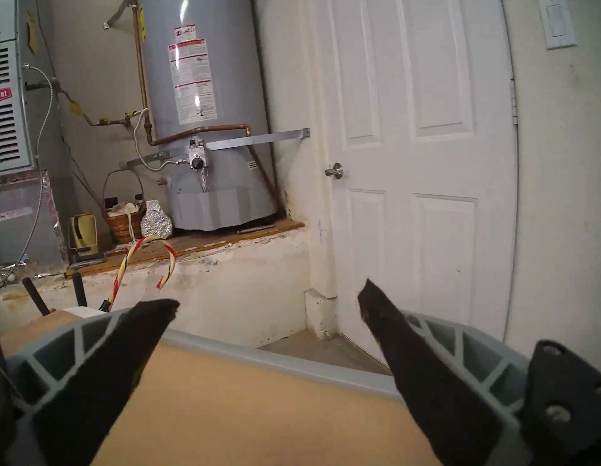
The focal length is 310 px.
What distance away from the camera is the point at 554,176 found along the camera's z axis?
61.0cm

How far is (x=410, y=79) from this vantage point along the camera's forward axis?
35.99 inches

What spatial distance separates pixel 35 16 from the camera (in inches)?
39.06

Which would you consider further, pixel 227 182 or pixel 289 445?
pixel 227 182

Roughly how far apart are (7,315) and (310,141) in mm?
1486

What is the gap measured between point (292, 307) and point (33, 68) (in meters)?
1.610

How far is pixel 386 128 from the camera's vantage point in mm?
1049

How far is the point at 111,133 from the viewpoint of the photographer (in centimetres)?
162.2

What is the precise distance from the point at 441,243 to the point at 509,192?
0.271 m

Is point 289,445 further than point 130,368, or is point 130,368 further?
point 289,445

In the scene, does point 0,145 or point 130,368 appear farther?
point 0,145

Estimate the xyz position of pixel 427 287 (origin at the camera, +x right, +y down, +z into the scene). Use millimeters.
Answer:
(434, 184, 1043)

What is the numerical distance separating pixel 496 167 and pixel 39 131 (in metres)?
1.583

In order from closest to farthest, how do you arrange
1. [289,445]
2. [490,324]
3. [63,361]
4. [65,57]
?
[63,361] → [289,445] → [490,324] → [65,57]

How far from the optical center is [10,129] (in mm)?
876

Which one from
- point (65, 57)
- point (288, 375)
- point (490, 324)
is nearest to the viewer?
point (288, 375)

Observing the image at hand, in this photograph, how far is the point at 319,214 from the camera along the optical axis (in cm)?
150.0

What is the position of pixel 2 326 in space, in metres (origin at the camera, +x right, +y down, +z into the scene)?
(-1.141, 0.376, 0.910)

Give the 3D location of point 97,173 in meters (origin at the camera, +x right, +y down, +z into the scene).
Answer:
(-1.187, -0.348, 1.602)

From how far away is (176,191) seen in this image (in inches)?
57.80

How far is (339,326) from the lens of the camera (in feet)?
5.193

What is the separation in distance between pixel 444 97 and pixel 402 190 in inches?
12.73

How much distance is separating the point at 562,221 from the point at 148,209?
162.6cm
